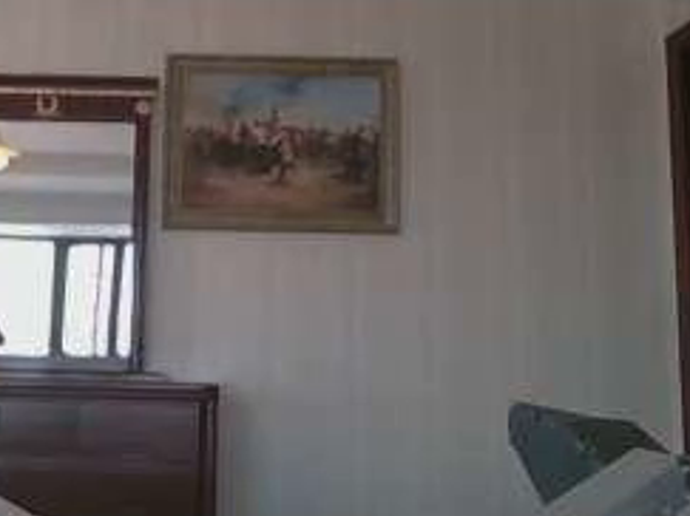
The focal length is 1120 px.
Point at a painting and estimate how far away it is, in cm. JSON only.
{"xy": [279, 143], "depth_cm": 387.9}
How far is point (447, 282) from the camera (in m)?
3.819
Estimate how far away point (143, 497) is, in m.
3.212
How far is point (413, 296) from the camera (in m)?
3.809
